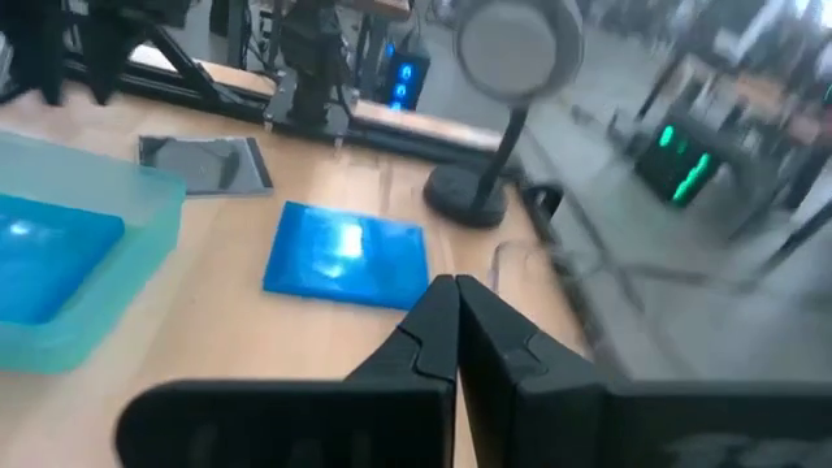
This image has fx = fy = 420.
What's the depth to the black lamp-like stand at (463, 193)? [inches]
24
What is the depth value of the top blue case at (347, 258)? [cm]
46
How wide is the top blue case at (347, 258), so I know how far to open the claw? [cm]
17
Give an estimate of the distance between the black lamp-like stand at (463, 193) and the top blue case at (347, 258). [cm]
22
